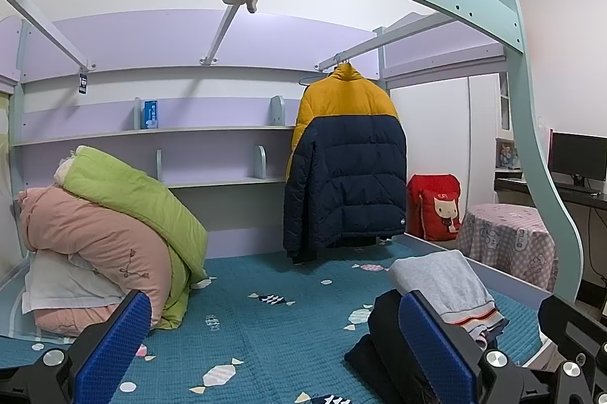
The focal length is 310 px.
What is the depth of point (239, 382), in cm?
66.6
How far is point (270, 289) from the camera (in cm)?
117.1
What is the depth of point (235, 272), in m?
1.331
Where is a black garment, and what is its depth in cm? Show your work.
Location: (347, 172)
Opposite edges: (344, 115), (344, 237)
Apparent span = 237 - 115 = 122 px
Actual span ≈ 51.8 cm
Depth = focal length · actual span / apparent span = 310 · 51.8 / 122 = 131.6 cm
